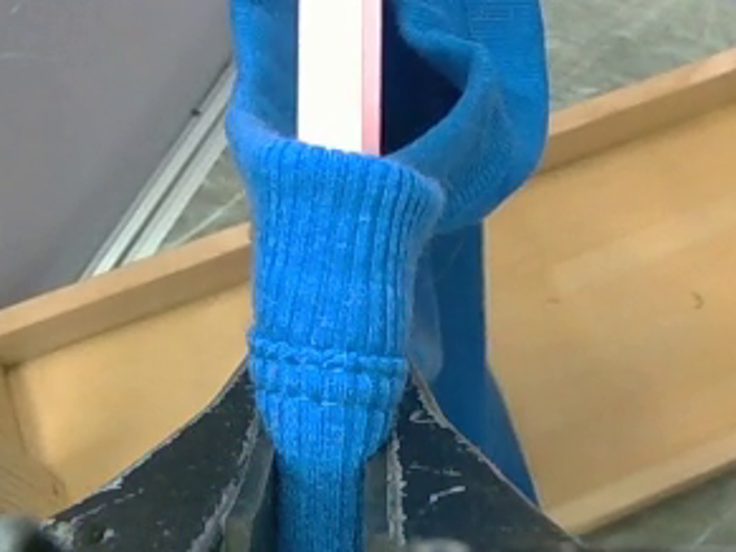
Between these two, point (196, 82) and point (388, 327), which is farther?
point (196, 82)

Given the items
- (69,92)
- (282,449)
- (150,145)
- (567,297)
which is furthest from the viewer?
(150,145)

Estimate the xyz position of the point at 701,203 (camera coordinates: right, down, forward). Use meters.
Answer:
(0.220, -0.048, 0.648)

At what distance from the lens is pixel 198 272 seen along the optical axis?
603 mm

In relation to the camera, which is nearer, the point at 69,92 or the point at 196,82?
the point at 69,92

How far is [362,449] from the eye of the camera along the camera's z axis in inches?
3.94

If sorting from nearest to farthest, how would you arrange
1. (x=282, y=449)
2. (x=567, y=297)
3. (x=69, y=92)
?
(x=282, y=449), (x=69, y=92), (x=567, y=297)

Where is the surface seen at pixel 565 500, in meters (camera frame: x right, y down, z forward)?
(0.114, 0.129, 0.574)

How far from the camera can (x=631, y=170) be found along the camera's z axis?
0.659 metres

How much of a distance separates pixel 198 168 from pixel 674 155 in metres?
0.324

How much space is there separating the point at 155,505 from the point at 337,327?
0.029 meters

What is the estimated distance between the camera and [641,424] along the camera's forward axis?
1.939 ft

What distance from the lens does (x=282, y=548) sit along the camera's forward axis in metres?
0.074

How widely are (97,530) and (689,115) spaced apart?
25.52 inches

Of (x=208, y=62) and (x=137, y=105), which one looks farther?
(x=208, y=62)

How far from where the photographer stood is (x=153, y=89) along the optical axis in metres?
0.665

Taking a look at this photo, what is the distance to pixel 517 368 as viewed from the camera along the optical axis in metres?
0.607

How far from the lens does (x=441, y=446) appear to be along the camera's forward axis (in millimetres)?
99

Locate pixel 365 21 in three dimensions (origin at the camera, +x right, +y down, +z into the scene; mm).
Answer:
(0, -29, 112)

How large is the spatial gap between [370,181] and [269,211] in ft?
0.037

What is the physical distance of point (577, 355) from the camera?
23.99 inches

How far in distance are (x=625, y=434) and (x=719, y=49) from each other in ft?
0.978

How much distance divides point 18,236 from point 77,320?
0.061 meters
